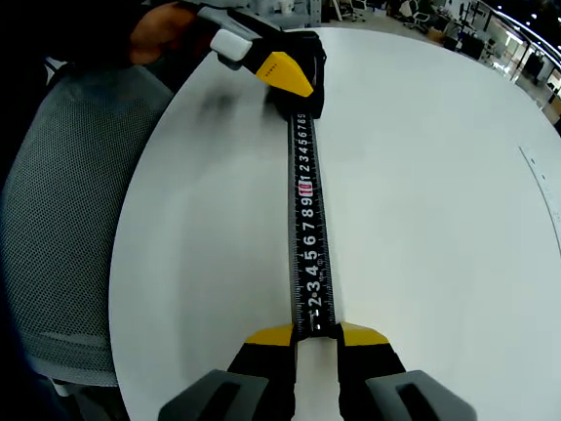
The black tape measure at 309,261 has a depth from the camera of 12.2 cm.
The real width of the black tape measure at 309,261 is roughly 2.2 cm.
